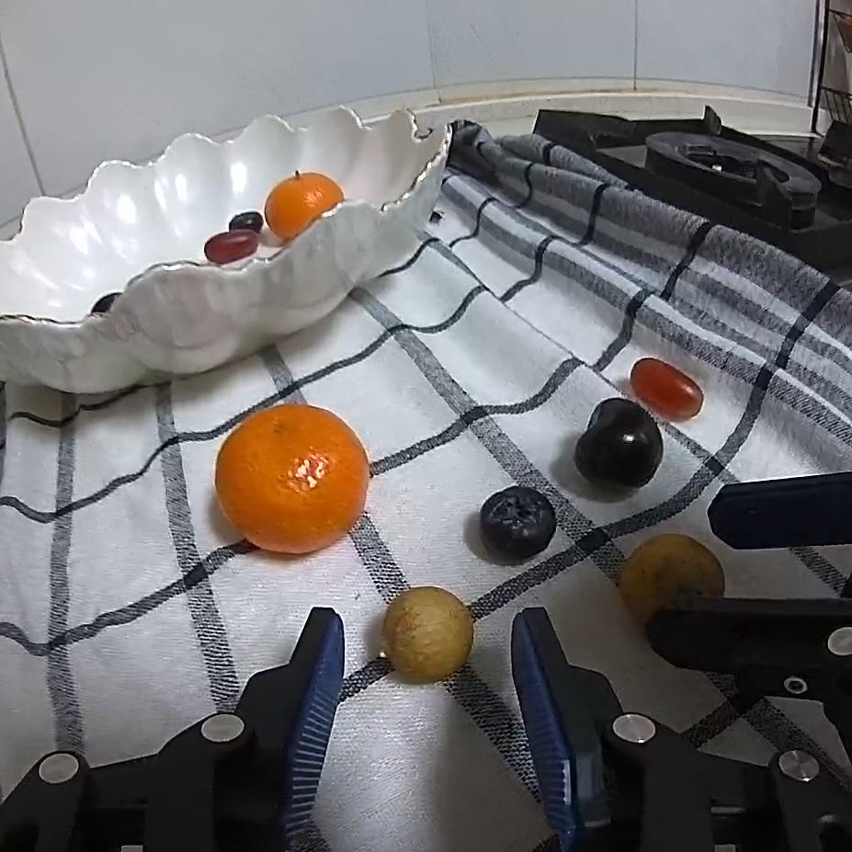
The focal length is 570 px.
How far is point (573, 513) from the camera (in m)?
0.17
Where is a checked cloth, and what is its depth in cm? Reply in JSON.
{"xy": [140, 590], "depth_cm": 15.8}
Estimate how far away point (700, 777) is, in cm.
6.1
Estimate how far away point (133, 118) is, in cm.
31.8
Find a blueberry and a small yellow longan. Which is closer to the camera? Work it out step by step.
Blueberry: at (518, 526), depth ~ 15.2 cm
Small yellow longan: at (429, 633), depth ~ 12.6 cm
Depths: 12.6 < 15.2
Closer to the camera: small yellow longan
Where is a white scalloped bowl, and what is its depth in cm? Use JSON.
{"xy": [176, 314], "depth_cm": 16.9}
